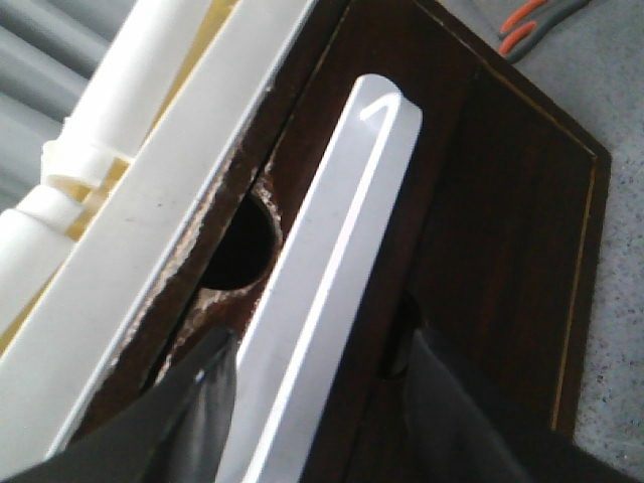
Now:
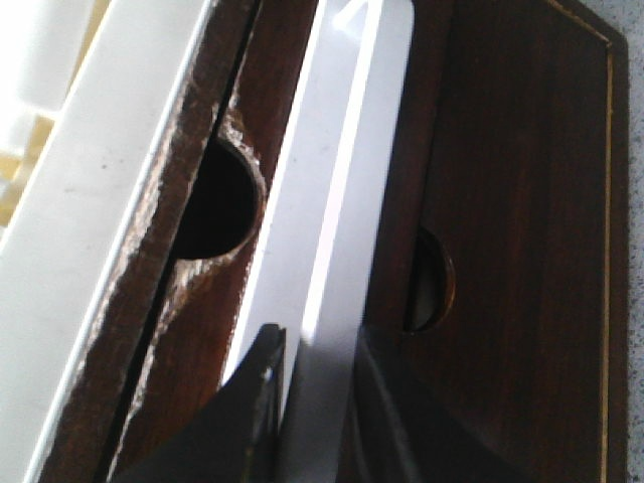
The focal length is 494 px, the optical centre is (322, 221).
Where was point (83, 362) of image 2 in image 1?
[116, 359]
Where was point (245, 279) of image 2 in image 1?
[252, 311]
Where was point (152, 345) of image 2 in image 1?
[170, 354]
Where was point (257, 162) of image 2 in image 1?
[278, 218]
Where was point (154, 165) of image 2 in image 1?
[199, 209]
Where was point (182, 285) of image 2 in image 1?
[202, 309]
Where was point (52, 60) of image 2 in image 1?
[134, 116]
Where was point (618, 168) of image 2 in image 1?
[587, 267]
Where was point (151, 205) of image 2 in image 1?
[191, 241]
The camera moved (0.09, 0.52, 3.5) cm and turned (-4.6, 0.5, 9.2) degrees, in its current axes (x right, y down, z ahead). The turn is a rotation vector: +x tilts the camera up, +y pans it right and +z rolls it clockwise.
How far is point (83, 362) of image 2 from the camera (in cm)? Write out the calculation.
In image 1: (116, 359)
Lens distortion: small
With the camera's turn undone = (116, 359) rotated by (4.6, -0.5, -9.2) degrees = (137, 348)
Shift in x = 137 - 83 = 54 px
Pixels from centre = 137 - 322 = -185 px
Depth = (focal length × move right - pixels from centre × move ahead) / shift = (494 × 0.09 - (-185) × 3.5) / 54 = (44.46 - (-647.5)) / 54 = 691.96 / 54 = 12.8 cm
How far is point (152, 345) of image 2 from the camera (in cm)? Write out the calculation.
In image 1: (170, 354)
Lens distortion: small
With the camera's turn undone = (170, 354) rotated by (4.6, -0.5, -9.2) degrees = (188, 335)
Shift in x = 188 - 152 = 36 px
Pixels from centre = 188 - 322 = -134 px
Depth = (focal length × move right - pixels from centre × move ahead) / shift = (494 × 0.09 - (-134) × 3.5) / 36 = (44.46 - (-469)) / 36 = 513.46 / 36 = 14.3 cm
